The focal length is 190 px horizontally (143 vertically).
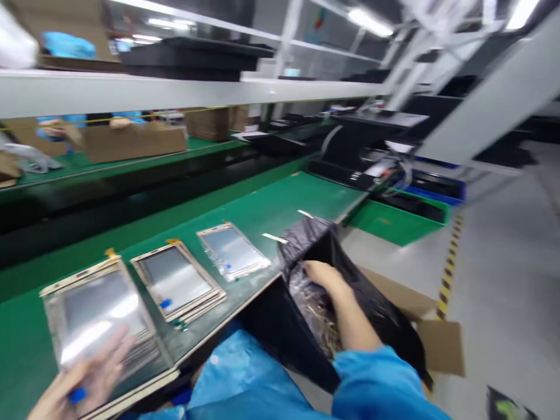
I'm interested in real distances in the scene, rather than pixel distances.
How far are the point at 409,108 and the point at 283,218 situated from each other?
1.559 metres

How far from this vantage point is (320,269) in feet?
1.603

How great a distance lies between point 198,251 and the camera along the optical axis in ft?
1.560

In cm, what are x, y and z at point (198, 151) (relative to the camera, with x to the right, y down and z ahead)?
(-53.3, -52.6, 115.4)

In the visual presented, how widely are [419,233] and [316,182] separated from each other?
4.681 feet

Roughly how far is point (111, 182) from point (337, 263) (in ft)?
3.735

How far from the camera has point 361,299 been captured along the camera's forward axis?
81.8 centimetres

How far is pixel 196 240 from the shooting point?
505 mm

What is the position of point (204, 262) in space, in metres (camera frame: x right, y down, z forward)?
(-0.192, 0.184, 0.451)

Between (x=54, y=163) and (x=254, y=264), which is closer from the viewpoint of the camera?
(x=254, y=264)

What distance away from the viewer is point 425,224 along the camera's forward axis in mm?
1985

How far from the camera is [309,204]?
89.5 centimetres

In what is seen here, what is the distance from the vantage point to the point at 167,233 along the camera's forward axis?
0.492 meters

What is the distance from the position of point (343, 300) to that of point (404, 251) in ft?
5.861

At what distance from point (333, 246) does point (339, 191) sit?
1.345 ft

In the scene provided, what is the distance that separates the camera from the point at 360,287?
2.681 feet

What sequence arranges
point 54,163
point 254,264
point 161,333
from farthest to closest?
point 54,163 > point 254,264 > point 161,333

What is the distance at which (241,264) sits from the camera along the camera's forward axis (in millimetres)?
483

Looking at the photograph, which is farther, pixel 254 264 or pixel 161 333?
pixel 254 264

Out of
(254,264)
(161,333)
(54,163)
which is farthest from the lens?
(54,163)

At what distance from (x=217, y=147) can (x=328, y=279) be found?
1.284 m

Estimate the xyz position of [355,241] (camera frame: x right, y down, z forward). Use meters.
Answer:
(0.584, 0.350, 1.808)

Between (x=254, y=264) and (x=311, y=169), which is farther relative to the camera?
(x=311, y=169)
